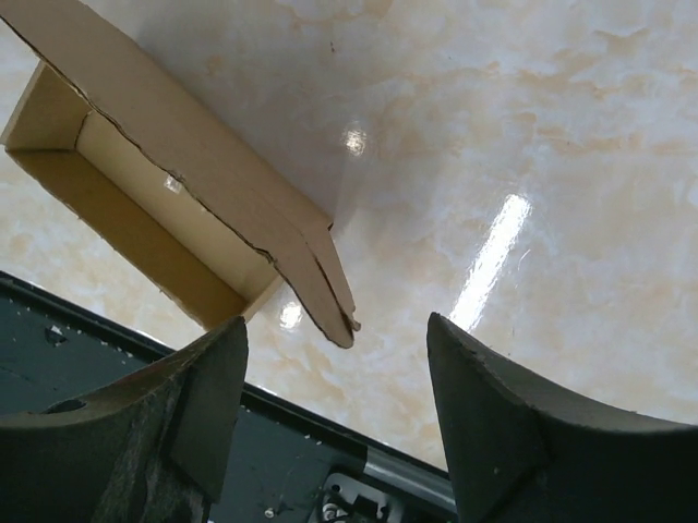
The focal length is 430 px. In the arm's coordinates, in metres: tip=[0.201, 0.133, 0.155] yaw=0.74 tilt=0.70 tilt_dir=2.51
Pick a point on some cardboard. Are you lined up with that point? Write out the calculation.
Cardboard: pixel (107, 149)
Going straight down, the gripper lands at: (376, 256)
Gap right in the image: about -0.189 m
Gap up in the image: about 0.071 m
Image right, in the arm's axes = (cos(yaw), sin(yaw)) = (cos(0.74), sin(0.74)) = (0.738, 0.674)
Image up, in the arm's axes = (-sin(yaw), cos(yaw)) = (-0.674, 0.738)
Move = gap right * image right + gap up * image up = -0.189 * (0.738, 0.674) + 0.071 * (-0.674, 0.738) = (-0.187, -0.075) m
Goal = tip + move = (0.201, 0.133) + (-0.187, -0.075) = (0.014, 0.058) m
Distance to move = sqrt((-0.187)^2 + (-0.075)^2) = 0.201 m
Lined up (within 0.02 m)? 0.201 >= 0.02, so no
